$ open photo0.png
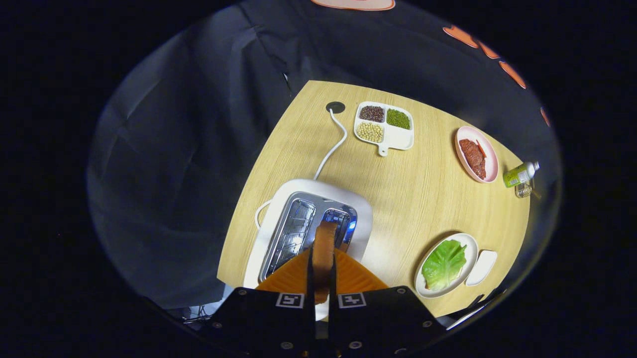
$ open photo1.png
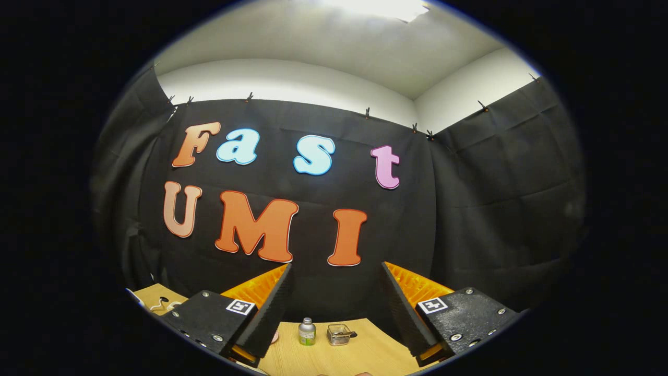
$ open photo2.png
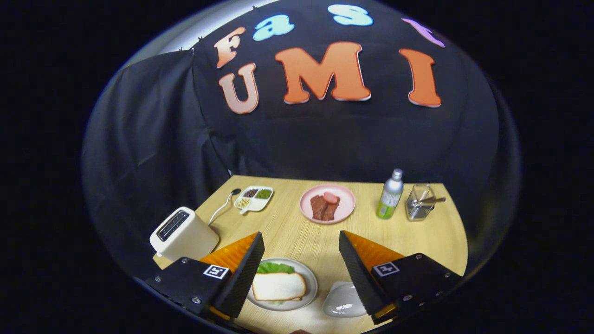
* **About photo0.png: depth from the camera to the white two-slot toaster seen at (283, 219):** 19.4 cm
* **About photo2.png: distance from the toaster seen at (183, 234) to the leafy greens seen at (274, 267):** 27.8 cm
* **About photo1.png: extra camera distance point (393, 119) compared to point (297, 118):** 63.2 cm
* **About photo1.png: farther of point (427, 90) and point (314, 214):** Point (427, 90)
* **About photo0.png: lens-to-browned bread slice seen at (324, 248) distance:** 11.8 cm
